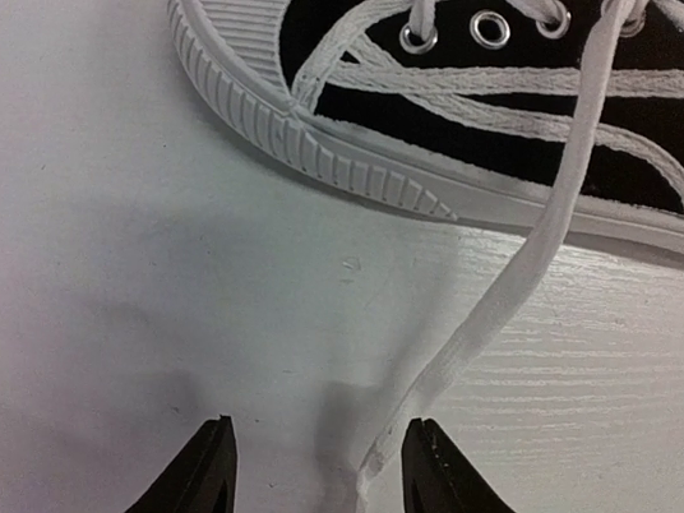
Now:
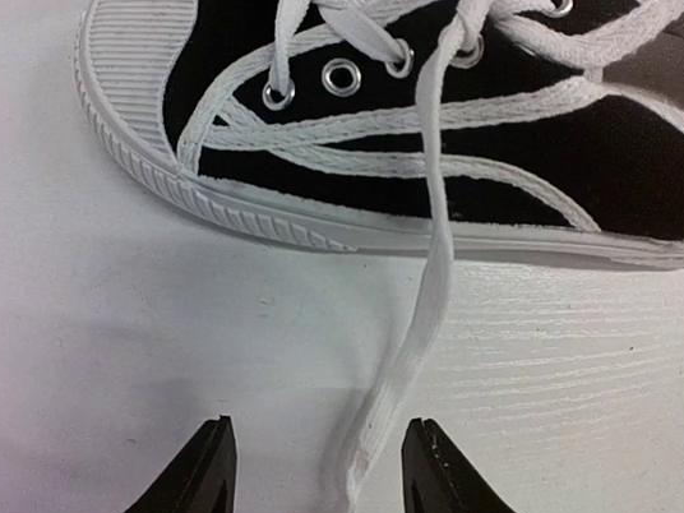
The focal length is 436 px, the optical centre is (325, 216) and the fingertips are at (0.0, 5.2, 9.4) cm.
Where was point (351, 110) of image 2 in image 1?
[498, 64]
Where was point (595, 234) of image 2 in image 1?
out of view
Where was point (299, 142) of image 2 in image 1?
[438, 89]
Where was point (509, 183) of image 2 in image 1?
[644, 159]
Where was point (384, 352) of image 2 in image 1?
[461, 331]
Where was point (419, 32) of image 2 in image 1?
out of view
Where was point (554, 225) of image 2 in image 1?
[668, 210]
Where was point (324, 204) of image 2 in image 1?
[453, 160]
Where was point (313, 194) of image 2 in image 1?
[442, 148]
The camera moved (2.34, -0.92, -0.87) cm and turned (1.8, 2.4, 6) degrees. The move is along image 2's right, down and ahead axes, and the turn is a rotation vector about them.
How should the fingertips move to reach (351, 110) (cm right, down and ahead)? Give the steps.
Match in image 1: (498, 64)
Lens distortion: too large to triangulate
Depth ≈ 9.3 cm
Right of the camera = (x - centre x) * depth / focal length = (351 - 325) * 9.3 / 436 = 0.6 cm
Down from the camera = (y - centre y) * depth / focal length = (110 - 216) * 9.3 / 436 = -2.3 cm
Offset = (right, down, depth) - fingertips = (0.6, -2.3, 9.3) - (0.0, 5.2, 9.4) = (0.6, -7.5, -0.1) cm
If I closed now, would that point be between the fingertips? no
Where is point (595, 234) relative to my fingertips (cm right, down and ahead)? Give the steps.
Match in image 1: out of view, so can't triangulate
Depth ≈ 9.0 cm
Right of the camera ≈ 6.4 cm
Down from the camera ≈ 0.4 cm
Offset = (right, down, depth) - fingertips = (6.4, 0.4, 9.0) - (0.0, 5.2, 9.4) = (6.4, -4.8, -0.4) cm
If I closed now, would that point be between the fingertips? no
